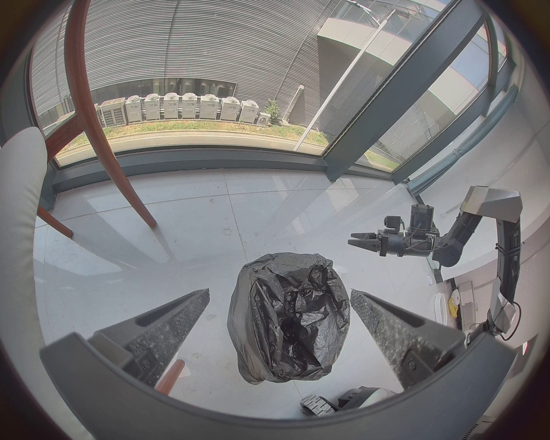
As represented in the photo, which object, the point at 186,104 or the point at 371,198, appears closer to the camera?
the point at 186,104

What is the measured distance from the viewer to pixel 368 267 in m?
0.714

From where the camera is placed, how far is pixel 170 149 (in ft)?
1.593

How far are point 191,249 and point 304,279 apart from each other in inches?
13.86

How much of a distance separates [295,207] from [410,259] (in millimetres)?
1199

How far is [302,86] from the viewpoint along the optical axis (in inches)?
18.02

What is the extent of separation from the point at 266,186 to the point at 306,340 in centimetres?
59.3

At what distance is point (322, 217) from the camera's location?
0.731 meters

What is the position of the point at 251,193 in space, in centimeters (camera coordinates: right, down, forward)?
(-9.9, -11.3, 61.7)

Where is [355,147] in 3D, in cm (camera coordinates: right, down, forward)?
(44.5, -40.2, 71.5)

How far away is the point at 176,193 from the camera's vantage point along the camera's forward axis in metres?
0.479

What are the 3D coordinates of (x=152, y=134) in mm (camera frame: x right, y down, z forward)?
(-460, -324, 411)

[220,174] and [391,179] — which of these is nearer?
[220,174]

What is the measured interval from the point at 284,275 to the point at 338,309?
0.155 meters

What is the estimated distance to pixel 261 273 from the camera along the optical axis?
237 mm

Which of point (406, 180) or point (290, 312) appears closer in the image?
point (290, 312)

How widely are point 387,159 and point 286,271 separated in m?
1.687

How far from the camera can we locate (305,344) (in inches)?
8.81

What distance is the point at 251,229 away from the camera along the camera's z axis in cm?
54.2

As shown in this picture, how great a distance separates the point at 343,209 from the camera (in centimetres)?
84.3

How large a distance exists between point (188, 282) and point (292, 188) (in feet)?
1.975

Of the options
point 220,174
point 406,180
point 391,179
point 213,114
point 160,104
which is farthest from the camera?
point 406,180

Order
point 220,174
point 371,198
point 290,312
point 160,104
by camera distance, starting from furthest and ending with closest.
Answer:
point 371,198
point 220,174
point 160,104
point 290,312
